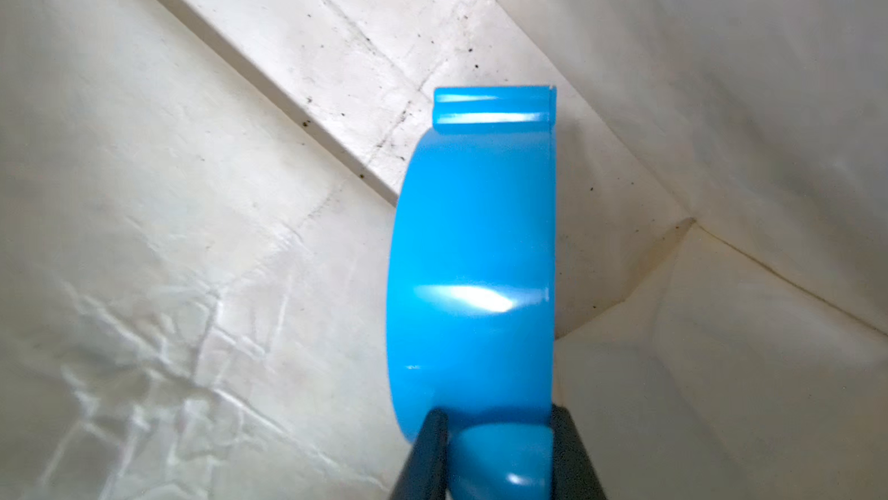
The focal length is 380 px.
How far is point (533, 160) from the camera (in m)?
0.10
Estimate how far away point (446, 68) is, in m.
0.13
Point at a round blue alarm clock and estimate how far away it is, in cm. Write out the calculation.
Location: (473, 266)
Opposite edges: (385, 326), (553, 327)
Size in the image = √((553 − 385)² + (327 − 326)²) = 168 px
Real size ≈ 3.7 cm
Depth = focal length × real size / size in the image = 380 × 3.7 / 168 = 8.4 cm
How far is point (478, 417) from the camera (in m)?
0.08
